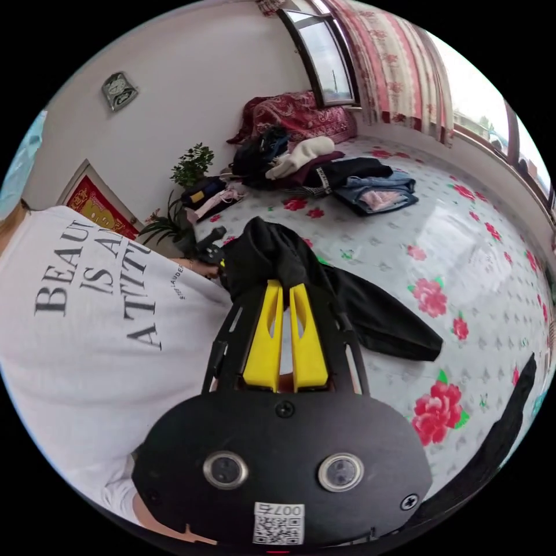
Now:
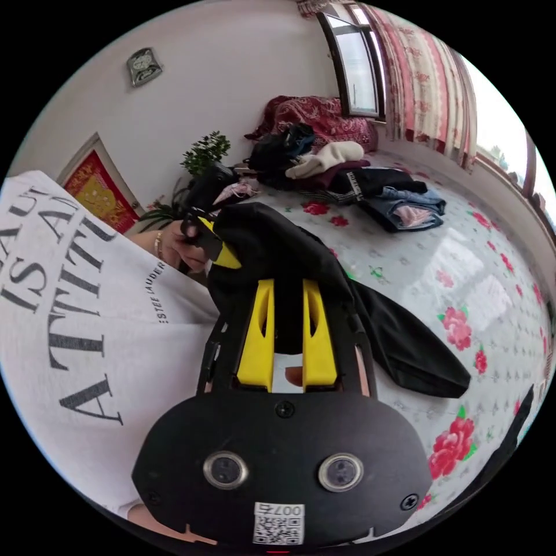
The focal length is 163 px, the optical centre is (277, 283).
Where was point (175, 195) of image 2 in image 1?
[169, 207]
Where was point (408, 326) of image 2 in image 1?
[375, 298]
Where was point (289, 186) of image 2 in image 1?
[270, 186]
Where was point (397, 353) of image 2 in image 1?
[365, 321]
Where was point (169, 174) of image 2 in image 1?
[162, 188]
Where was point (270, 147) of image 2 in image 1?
[248, 154]
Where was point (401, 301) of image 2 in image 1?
[369, 277]
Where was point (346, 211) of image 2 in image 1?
[322, 202]
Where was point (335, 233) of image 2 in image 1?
[311, 224]
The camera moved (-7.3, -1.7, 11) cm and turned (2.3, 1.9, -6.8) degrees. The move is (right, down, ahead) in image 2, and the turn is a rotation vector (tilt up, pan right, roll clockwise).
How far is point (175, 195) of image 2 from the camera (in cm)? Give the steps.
Match in image 1: (169, 207)
Lens distortion: too large to triangulate
Depth by eye ≈ 128.1 cm
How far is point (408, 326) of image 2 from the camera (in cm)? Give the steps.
Match in image 1: (375, 298)
Lens distortion: too large to triangulate
Depth by eye ≈ 34.3 cm
